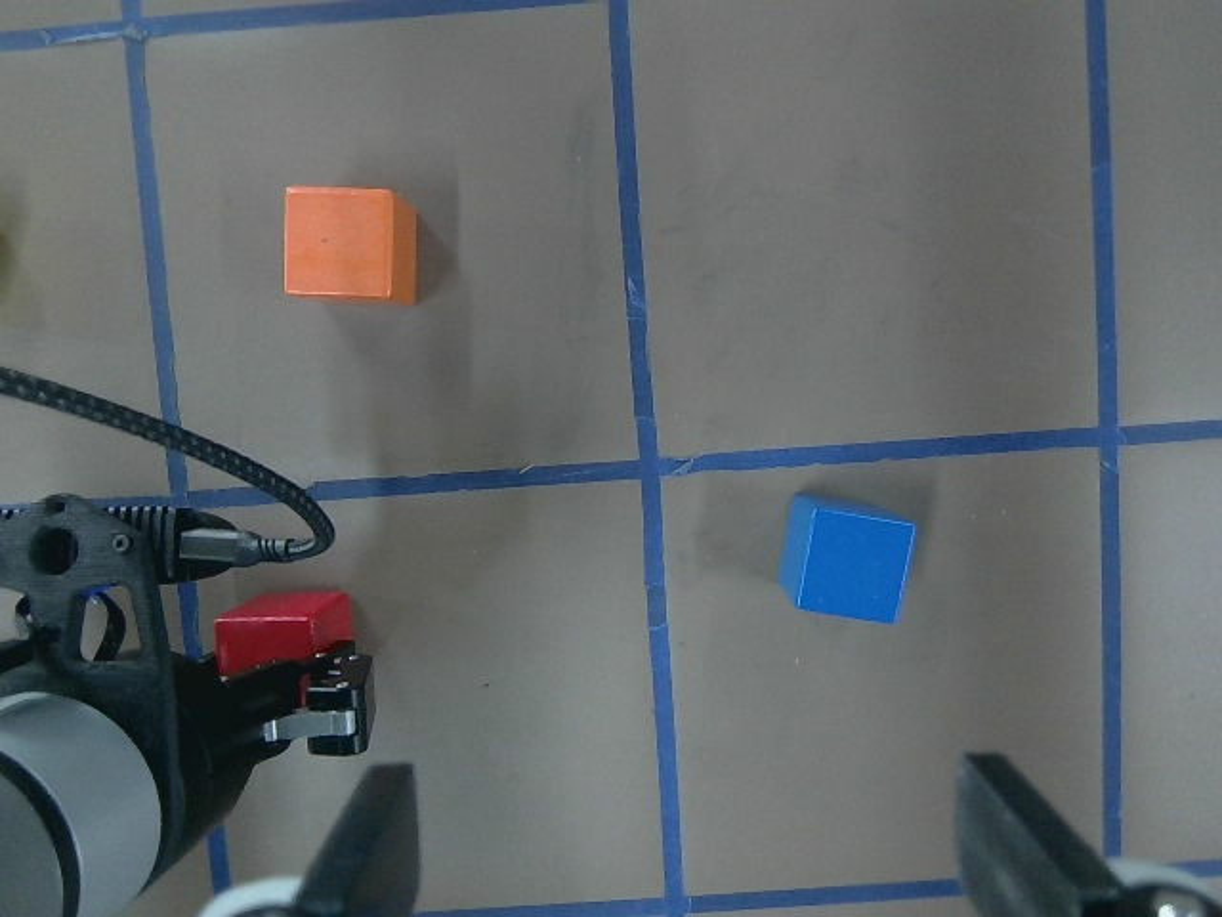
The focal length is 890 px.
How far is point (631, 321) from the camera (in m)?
0.453
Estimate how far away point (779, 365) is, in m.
0.454
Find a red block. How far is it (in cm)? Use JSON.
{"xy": [281, 625], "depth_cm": 41.8}
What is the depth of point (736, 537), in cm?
46.2
